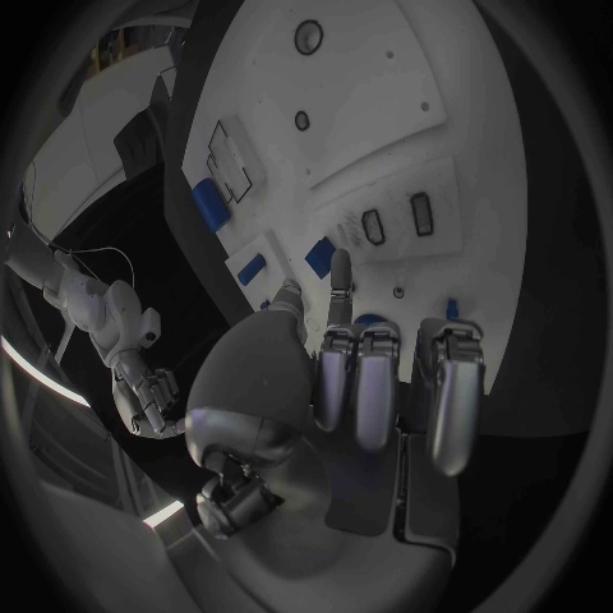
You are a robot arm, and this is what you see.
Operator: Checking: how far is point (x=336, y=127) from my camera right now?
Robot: 9.2 cm
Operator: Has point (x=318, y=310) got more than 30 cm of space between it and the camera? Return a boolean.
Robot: false
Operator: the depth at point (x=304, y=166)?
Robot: 12.4 cm
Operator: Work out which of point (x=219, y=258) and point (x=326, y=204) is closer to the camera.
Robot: point (x=326, y=204)
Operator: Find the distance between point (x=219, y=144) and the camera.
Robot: 13.9 cm
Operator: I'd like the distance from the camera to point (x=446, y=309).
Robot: 12.8 cm
